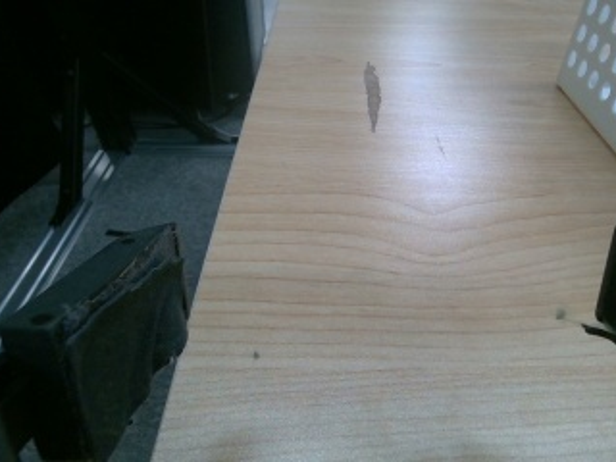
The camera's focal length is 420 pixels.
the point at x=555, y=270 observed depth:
15.1 cm.
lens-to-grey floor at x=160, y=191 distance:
111.5 cm.
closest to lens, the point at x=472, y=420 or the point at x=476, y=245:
The point at x=472, y=420.
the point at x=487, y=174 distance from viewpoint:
19.5 cm.
